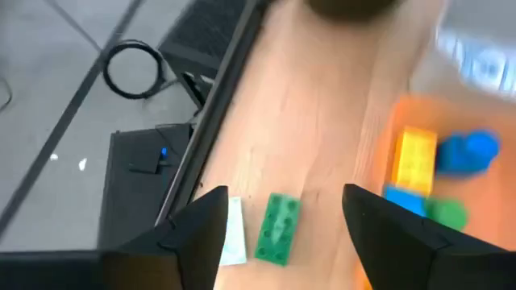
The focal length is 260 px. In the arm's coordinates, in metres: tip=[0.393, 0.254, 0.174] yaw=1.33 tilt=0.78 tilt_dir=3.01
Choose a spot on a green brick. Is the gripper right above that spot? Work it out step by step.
Green brick: at (277, 229)
Where the gripper would land: (288, 232)
Error right in the image: about -0.010 m
Error up in the image: about 0.003 m
Image right, in the arm's axes = (cos(yaw), sin(yaw)) = (cos(1.33), sin(1.33)) = (0.238, 0.971)
Image up, in the arm's axes = (-sin(yaw), cos(yaw)) = (-0.971, 0.238)
Move = error right * image right + error up * image up = -0.010 * (0.238, 0.971) + 0.003 * (-0.971, 0.238) = (-0.005, -0.009) m
Goal = tip + move = (0.393, 0.254) + (-0.005, -0.009) = (0.388, 0.245) m
Length of the move = sqrt((-0.005)^2 + (-0.009)^2) = 0.010 m
Lined up (within 0.02 m)? 0.010 < 0.02, so yes
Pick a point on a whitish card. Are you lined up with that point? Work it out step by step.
Whitish card: at (234, 234)
Where the gripper would land: (288, 232)
Error right in the image: about -0.054 m
Error up in the image: about 0.000 m
Image right, in the arm's axes = (cos(yaw), sin(yaw)) = (cos(1.33), sin(1.33)) = (0.238, 0.971)
Image up, in the arm's axes = (-sin(yaw), cos(yaw)) = (-0.971, 0.238)
Move = error right * image right + error up * image up = -0.054 * (0.238, 0.971) + 0.000 * (-0.971, 0.238) = (-0.013, -0.052) m
Goal = tip + move = (0.393, 0.254) + (-0.013, -0.052) = (0.380, 0.202) m
Length of the move = sqrt((-0.013)^2 + (-0.052)^2) = 0.054 m
Lined up (within 0.02 m)? 0.054 >= 0.02, so no
